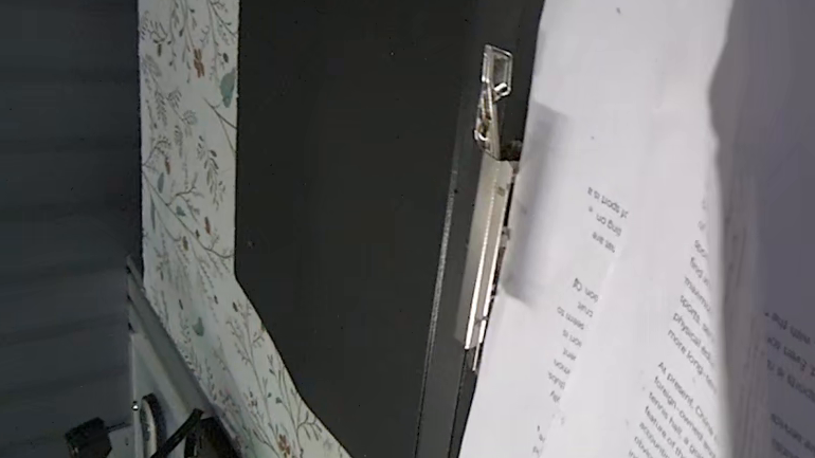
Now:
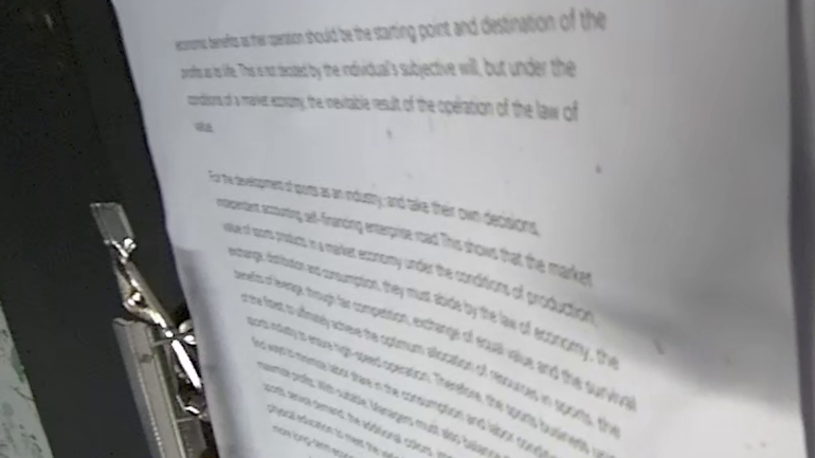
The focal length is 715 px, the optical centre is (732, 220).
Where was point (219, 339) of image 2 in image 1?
[544, 190]
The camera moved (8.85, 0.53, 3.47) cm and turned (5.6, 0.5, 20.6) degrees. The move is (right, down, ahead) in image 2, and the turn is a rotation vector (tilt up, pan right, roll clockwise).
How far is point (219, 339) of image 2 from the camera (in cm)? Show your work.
Match in image 1: (544, 190)
Lens distortion: small
Corrected for the turn = (544, 190) rotated by (-5.6, -0.5, -20.6) degrees = (550, 328)
Shift in x = 550 - 219 = 331 px
Pixels from centre = 550 - 732 = -182 px
Depth = (focal length · move right - pixels from centre · move ahead) / shift = (715 · 8.85 - (-182) · 3.47) / 331 = (6327.75 - (-631.54)) / 331 = 6959.29 / 331 = 21.0 cm
